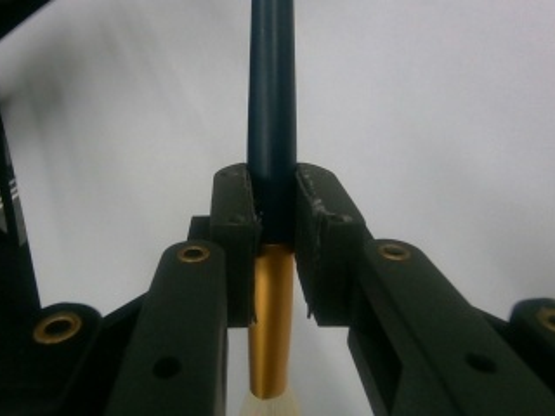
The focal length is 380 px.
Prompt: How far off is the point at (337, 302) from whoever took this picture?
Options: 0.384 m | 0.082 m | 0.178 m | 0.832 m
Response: 0.082 m

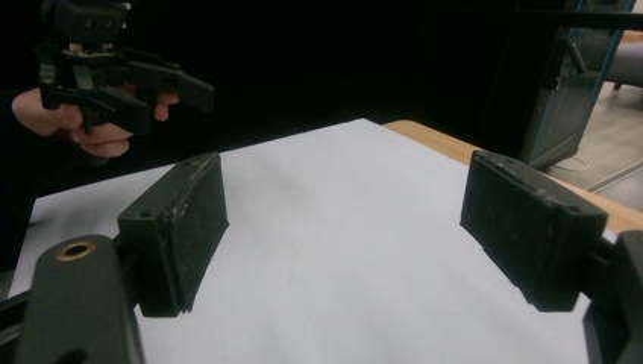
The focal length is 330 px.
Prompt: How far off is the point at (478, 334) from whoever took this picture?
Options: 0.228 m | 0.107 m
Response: 0.228 m

